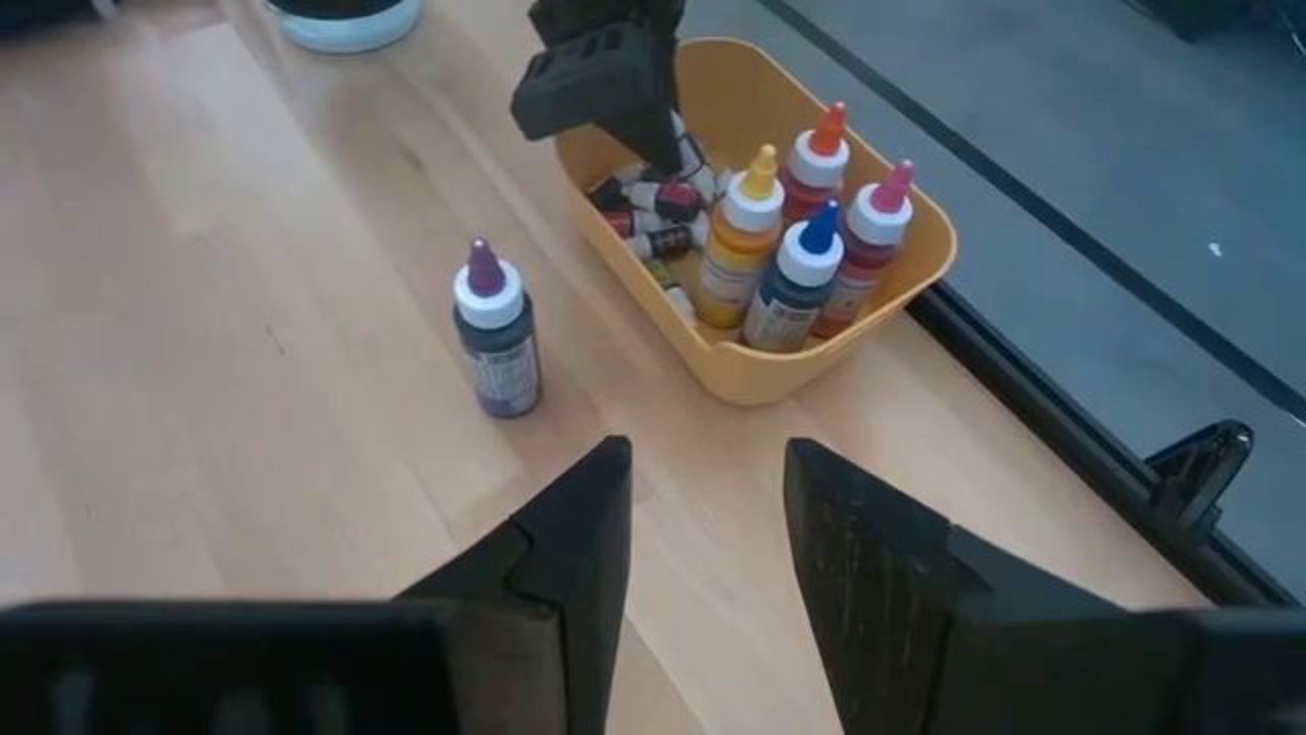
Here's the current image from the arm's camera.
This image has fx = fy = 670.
Length of the straight line joining the red-labelled bottle at pixel <819, 156> and the orange bin at pixel <749, 109>? (Unit: cm) Round it. Leave out the unit.
11
Quick one: is the cap at pixel <809, 256> under 5.8 centimeters wide?
Yes
Tell me how far into the scene the cap at pixel <809, 256> sits, measured from the camera. (Unit: cm) Round it. Leave out the unit.
30
Looking at this picture, how long is the cap at pixel <809, 256>? (Unit: cm) Round it. Leave out the unit.
4
